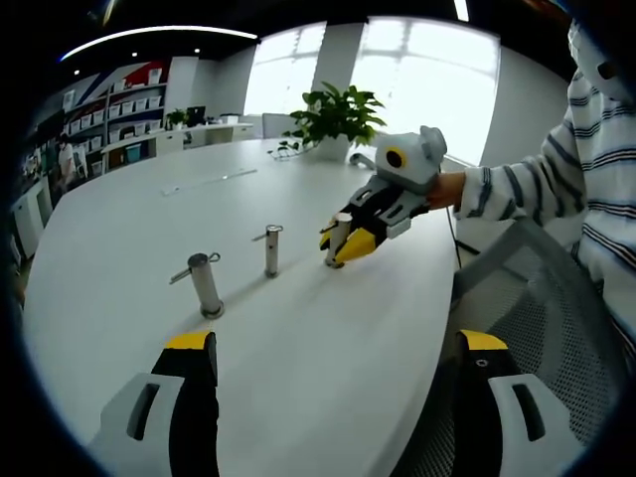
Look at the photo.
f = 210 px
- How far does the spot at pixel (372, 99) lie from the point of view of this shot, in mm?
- I'd estimate 774 millimetres.
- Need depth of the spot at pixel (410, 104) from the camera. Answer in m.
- Estimated at 1.931 metres.
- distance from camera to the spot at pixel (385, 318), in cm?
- It's 21.8 centimetres away.
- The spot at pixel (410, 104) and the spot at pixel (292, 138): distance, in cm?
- Around 158.5 centimetres, point to point.
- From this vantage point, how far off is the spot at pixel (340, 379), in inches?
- 6.0 inches, roughly.
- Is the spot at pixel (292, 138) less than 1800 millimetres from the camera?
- Yes.
